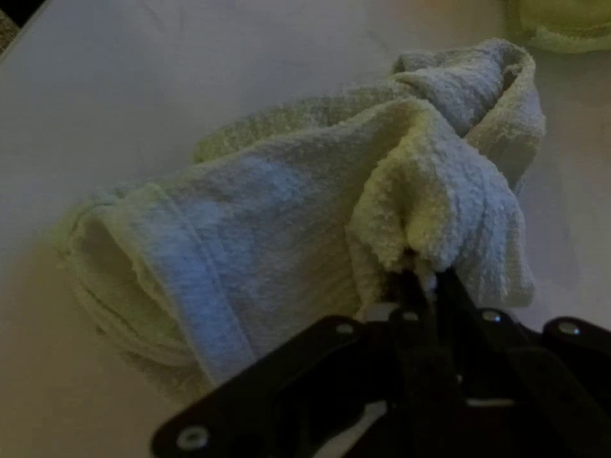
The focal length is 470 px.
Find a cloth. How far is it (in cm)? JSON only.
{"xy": [350, 188], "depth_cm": 16.2}
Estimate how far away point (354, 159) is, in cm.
16.0
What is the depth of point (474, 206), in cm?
14.8
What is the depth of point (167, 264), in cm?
14.1
